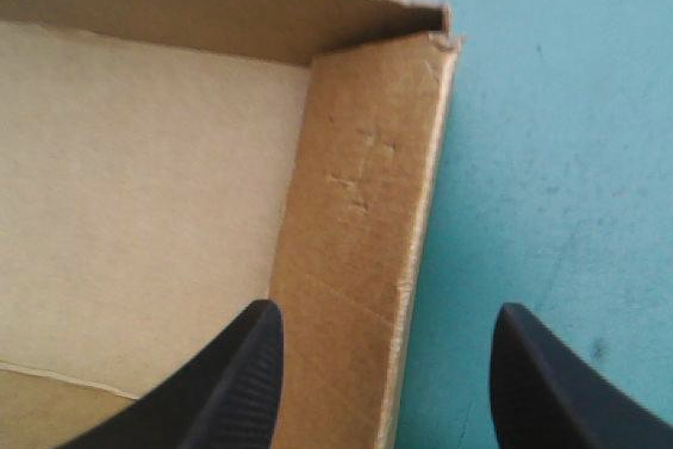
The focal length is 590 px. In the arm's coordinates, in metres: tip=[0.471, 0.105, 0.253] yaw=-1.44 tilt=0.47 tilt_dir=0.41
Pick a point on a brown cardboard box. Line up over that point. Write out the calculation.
Brown cardboard box: at (220, 136)
Spot straight below the gripper: (410, 310)
Offset right in the picture ≈ -0.100 m
Offset up in the picture ≈ 0.071 m
Picture right, in the arm's axes = (cos(yaw), sin(yaw)) = (cos(-1.44), sin(-1.44)) = (0.130, -0.991)
Picture up, in the arm's axes = (-sin(yaw), cos(yaw)) = (0.991, 0.130)
Move = offset right · picture right + offset up · picture up = -0.100 · (0.130, -0.991) + 0.071 · (0.991, 0.130) = (0.057, 0.108) m
New position = tip + move = (0.471, 0.105) + (0.057, 0.108) = (0.528, 0.213) m
Distance to move = √(0.057² + 0.108²) = 0.122 m
Lined up before moving (within 0.02 m)? 0.122 ≥ 0.02, so no
